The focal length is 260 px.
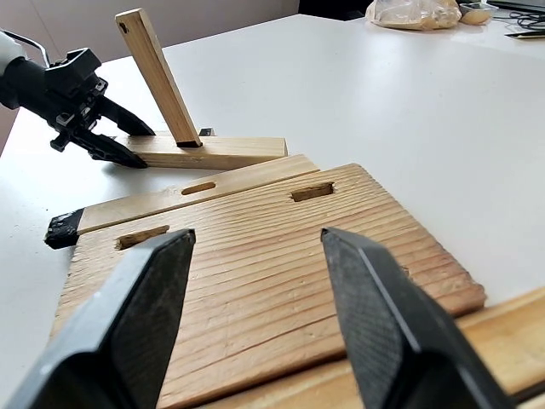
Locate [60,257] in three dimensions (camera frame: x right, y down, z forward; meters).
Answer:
(-0.172, 0.032, 0.215)

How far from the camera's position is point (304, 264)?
0.151 metres

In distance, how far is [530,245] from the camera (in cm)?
16.9

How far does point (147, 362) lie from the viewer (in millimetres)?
66

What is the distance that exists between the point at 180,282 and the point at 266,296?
63 millimetres

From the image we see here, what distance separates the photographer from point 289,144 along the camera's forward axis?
0.296 metres

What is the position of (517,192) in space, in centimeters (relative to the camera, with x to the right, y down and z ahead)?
(19.8, -2.1, 20.3)

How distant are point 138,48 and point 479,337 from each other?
1.054 ft

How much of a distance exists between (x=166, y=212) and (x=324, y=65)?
1.358 ft

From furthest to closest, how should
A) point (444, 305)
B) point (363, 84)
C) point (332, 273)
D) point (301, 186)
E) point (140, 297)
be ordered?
point (363, 84)
point (301, 186)
point (444, 305)
point (332, 273)
point (140, 297)

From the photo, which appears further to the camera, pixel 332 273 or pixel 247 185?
pixel 247 185

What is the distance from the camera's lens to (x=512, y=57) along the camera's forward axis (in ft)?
1.290

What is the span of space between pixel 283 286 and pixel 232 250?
4.2 cm

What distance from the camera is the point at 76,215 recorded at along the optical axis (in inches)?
8.71

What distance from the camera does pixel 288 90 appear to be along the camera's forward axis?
40.0 cm

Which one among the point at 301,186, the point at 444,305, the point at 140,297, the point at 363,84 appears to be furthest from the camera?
the point at 363,84

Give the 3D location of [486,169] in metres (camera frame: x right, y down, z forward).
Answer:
(0.192, -0.044, 0.227)

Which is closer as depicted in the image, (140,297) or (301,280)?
(140,297)

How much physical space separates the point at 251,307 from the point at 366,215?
0.094 m

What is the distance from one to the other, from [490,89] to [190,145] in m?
0.381

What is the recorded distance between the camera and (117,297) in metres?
0.061

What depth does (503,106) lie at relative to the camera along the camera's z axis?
0.967 ft

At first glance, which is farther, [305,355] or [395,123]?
[395,123]
